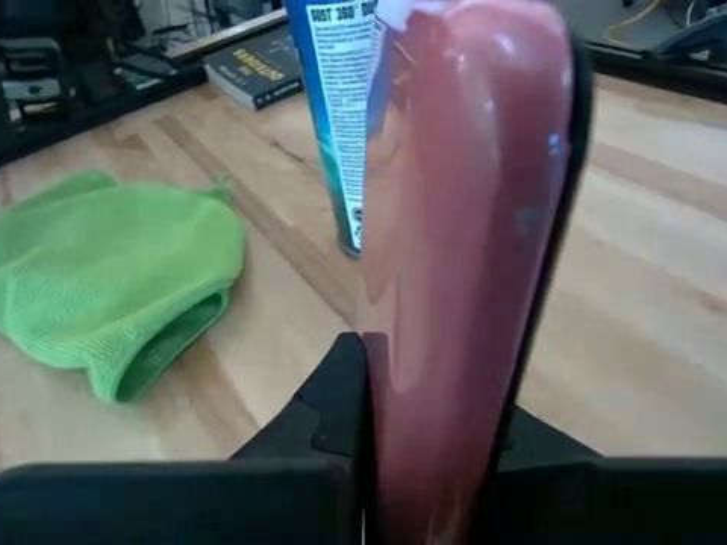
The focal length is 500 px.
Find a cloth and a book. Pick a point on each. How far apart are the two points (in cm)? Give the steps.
Cloth: pixel (94, 270), depth ≈ 30.0 cm
Book: pixel (253, 68), depth ≈ 56.9 cm
Gap in the image plane ≈ 24.0 cm
Depth gap = 56.9 − 30.0 = 26.9 cm
Distance = √(gap in the image plane² + depth gap²) = √(24.0² + 26.9²) = 36.1 cm
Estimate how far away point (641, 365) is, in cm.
22.5
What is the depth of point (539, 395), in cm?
22.3
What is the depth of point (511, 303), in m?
0.05
